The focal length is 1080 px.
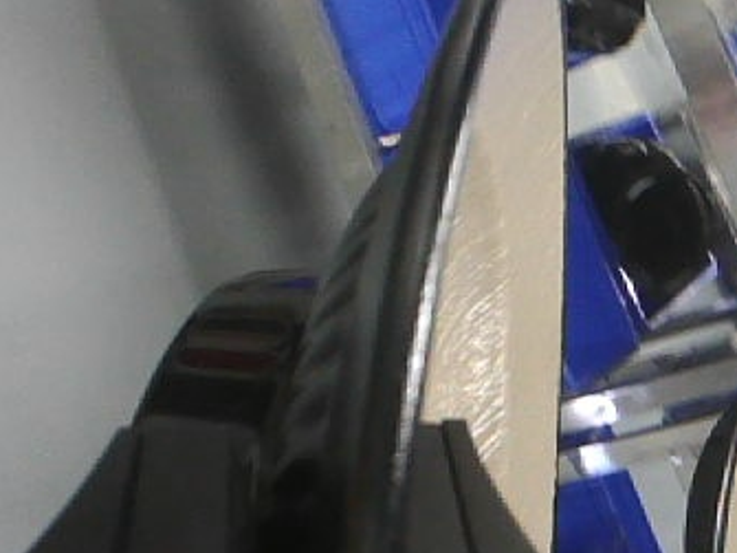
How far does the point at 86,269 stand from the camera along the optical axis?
151.2cm

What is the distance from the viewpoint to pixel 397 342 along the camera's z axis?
10.0cm

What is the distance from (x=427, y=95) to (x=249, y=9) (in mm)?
2055

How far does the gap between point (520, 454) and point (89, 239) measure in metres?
1.361

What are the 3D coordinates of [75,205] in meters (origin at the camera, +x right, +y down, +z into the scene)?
(-0.421, -0.101, 1.533)

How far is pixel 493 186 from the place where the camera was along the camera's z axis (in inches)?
8.16

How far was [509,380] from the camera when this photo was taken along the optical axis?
0.236 metres

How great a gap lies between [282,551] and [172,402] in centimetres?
4.5

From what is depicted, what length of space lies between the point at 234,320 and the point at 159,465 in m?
0.051

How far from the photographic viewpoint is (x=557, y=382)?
0.876 ft

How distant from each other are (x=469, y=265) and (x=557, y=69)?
0.155ft

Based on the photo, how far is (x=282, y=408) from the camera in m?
0.112

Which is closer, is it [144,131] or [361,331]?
[361,331]

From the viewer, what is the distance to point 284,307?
0.151 metres

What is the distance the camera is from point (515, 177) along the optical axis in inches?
8.59

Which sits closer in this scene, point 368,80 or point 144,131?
point 368,80

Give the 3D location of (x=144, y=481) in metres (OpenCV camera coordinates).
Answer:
(-0.020, 0.018, 0.095)

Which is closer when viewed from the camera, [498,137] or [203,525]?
[203,525]

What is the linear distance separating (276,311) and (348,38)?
140.5 cm

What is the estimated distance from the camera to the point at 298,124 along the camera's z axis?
6.890 ft

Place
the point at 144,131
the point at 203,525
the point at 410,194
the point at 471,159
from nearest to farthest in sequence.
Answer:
the point at 203,525 < the point at 410,194 < the point at 471,159 < the point at 144,131

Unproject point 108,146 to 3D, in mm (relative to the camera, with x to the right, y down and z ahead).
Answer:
(-398, -199, 1635)

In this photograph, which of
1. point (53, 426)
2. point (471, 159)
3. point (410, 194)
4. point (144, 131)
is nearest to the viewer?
point (410, 194)
